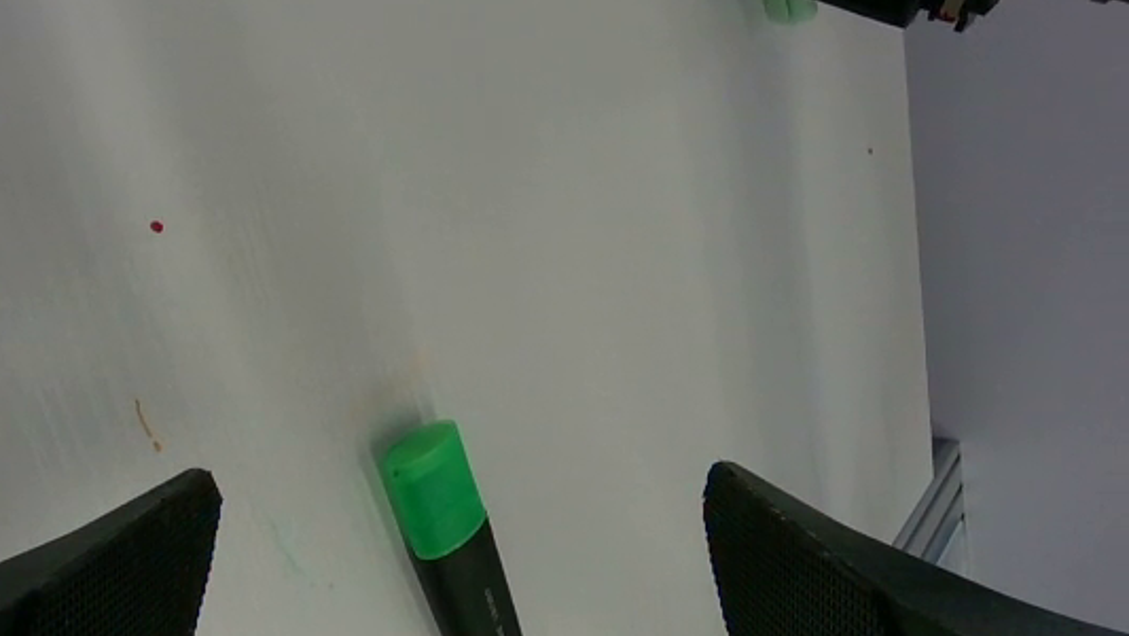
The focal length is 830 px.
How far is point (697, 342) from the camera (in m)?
0.37
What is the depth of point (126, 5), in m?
0.18
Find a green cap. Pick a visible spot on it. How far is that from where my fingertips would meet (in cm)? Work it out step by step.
Where the fingertips would meet: at (454, 485), depth ≈ 14.9 cm
Green cap: at (424, 471), depth ≈ 23.2 cm
Forward = object depth - fingertip depth = 23.2 - 14.9 = 8.3 cm
Right of the fingertips ≈ -0.9 cm
Down from the fingertips ≈ 0.7 cm
Straight-line distance = sqrt(forward^2 + right^2 + down^2) = sqrt(8.3^2 + (-0.9)^2 + 0.7^2) = 8.4 cm
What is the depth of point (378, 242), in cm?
23.6
